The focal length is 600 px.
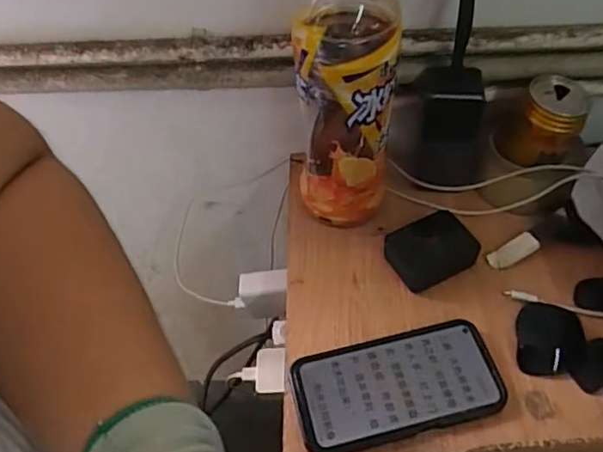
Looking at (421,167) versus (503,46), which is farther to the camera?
(421,167)

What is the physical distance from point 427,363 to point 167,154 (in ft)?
1.171

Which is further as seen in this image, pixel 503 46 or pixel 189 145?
pixel 189 145

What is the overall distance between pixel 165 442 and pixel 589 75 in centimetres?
54.8

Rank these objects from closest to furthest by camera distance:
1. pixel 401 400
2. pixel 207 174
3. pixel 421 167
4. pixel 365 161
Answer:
pixel 401 400 → pixel 365 161 → pixel 421 167 → pixel 207 174

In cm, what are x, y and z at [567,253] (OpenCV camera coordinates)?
(25.5, 2.6, 57.3)

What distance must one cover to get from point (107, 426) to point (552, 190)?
48.0 centimetres

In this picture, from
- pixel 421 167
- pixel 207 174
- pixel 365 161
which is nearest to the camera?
pixel 365 161

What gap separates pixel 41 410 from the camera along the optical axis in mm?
293

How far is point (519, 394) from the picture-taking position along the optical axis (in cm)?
49.5

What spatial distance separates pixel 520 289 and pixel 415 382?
0.142 metres

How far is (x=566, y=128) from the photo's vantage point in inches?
21.46

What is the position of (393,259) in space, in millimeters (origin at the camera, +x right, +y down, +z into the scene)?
(88, 31, 569)

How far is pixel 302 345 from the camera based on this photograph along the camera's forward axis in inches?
20.88

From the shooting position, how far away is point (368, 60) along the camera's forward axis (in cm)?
45.0

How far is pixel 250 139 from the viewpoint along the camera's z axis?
648 mm

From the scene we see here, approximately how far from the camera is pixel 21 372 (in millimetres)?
296

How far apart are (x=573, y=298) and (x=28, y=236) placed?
0.462m

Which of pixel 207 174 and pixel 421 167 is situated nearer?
pixel 421 167

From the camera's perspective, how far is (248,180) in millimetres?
698

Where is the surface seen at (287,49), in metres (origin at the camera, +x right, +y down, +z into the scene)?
(-0.013, -0.168, 0.558)

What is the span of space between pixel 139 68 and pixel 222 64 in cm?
8.0

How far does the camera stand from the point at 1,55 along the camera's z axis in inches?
22.18
